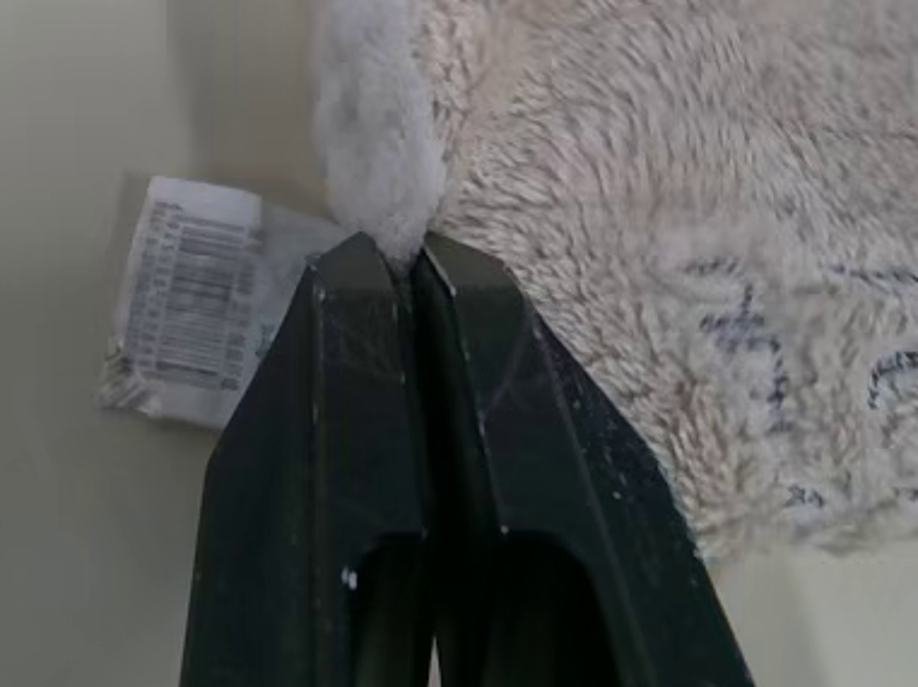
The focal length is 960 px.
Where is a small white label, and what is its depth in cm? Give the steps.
Location: (191, 295)
Endpoints: (191, 419), (249, 193)
Apparent size = sqrt((249 - 191)^2 + (419 - 193)^2) = 233 px
Actual size ≈ 2.5 cm
Distance from the camera = focal length * actual size / apparent size = 960 * 2.5 / 233 = 10.3 cm
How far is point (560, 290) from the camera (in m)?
0.099
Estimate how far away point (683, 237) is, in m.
0.103
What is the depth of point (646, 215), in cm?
10.3
